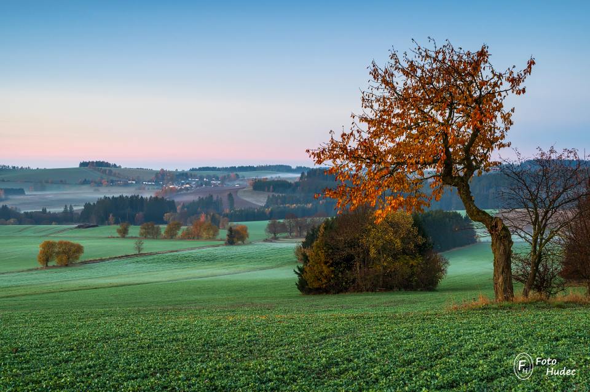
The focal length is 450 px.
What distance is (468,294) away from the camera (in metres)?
31.5

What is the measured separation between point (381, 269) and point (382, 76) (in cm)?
2773

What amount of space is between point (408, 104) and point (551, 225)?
13.8 metres

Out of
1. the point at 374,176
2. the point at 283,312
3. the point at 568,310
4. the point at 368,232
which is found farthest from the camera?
the point at 368,232

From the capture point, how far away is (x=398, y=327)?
506 inches

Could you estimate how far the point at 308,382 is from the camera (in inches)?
344

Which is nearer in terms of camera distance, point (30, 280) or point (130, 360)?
point (130, 360)

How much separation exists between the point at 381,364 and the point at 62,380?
656 centimetres

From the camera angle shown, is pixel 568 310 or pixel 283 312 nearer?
pixel 568 310

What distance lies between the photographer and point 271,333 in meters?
13.0

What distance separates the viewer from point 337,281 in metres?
44.6

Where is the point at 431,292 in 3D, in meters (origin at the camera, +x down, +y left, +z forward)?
(8.40, -11.85, 39.12)

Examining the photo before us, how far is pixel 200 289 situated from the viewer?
157 ft

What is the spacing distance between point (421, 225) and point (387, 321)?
118 feet

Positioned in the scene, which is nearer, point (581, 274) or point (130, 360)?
point (130, 360)

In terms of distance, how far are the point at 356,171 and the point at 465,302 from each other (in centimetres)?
658

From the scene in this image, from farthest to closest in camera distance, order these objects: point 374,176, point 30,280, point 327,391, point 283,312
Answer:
1. point 30,280
2. point 283,312
3. point 374,176
4. point 327,391

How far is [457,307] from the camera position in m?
16.6

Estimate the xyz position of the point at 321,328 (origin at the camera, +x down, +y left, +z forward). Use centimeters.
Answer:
(395, -78, 1336)

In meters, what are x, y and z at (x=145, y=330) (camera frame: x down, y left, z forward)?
(4.33, 4.80, 14.47)

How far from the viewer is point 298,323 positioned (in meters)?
14.8

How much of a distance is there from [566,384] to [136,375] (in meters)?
8.28

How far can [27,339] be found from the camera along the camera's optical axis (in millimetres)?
13438
